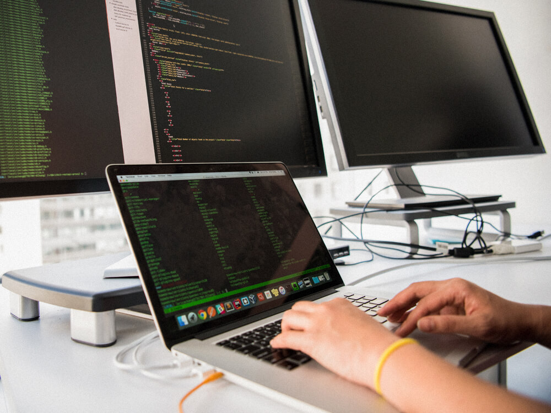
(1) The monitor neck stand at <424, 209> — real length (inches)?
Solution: 16.6in.
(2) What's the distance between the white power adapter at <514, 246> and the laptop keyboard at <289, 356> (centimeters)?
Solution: approx 77.7cm
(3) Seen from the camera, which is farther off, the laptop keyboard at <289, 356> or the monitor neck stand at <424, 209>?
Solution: The monitor neck stand sits farther back.
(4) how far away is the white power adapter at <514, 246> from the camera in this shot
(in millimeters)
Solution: It's about 1215mm away.
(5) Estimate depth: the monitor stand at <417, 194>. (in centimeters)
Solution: 141.4cm.
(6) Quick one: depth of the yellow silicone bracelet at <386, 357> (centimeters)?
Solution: Roughly 58.3cm.
